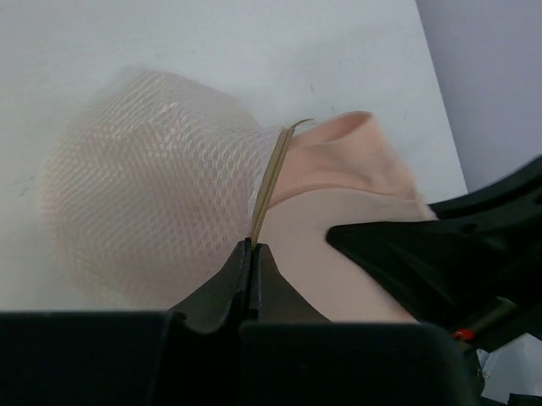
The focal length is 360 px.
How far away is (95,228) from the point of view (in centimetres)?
21.5

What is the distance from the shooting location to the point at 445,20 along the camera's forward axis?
555mm

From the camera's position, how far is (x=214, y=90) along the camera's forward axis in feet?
0.974

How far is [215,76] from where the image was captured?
299 mm

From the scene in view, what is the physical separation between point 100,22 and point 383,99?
334mm

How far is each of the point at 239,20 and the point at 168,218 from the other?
20.9 cm

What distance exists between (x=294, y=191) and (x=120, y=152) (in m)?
0.116

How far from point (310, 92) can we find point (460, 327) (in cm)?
26.3

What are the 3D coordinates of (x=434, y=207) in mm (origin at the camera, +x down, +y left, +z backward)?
(2, -94, -205)

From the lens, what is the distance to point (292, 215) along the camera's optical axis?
196mm

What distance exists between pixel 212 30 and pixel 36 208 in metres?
0.197

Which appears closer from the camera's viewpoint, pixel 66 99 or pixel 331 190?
pixel 331 190

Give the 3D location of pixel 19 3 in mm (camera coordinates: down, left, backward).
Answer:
(-122, 153, -216)

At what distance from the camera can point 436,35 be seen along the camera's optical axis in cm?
57.1

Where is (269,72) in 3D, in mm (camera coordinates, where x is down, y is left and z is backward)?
(-123, 2, -336)

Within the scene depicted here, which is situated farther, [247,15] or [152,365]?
[247,15]

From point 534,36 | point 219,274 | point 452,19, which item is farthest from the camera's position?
point 452,19

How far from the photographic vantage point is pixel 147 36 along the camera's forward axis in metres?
0.265

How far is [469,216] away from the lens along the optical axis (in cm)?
18.4

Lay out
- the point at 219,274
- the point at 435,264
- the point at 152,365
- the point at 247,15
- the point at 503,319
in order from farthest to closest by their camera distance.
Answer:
1. the point at 247,15
2. the point at 435,264
3. the point at 503,319
4. the point at 219,274
5. the point at 152,365

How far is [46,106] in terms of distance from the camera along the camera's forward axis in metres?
0.219

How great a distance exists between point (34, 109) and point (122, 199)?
0.077 m

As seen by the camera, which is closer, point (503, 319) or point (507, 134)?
point (503, 319)
